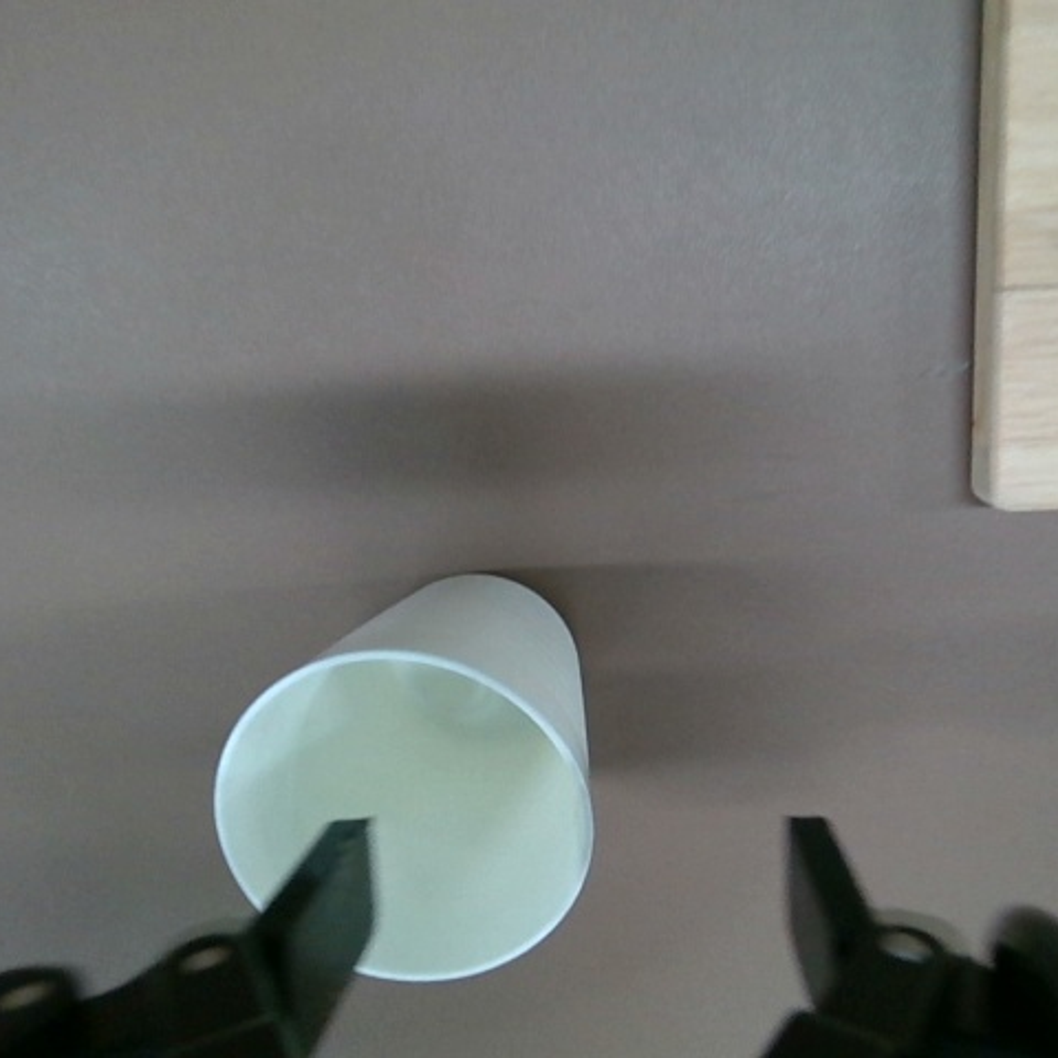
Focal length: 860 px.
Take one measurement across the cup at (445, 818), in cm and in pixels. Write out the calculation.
Real size ≈ 7.4 cm
Edge pixels: (330, 646), (531, 947)
Size in pixels = √((531 - 330)² + (947 - 646)²) = 362 px
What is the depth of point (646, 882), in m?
0.263
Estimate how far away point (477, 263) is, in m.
0.218
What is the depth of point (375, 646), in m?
0.168
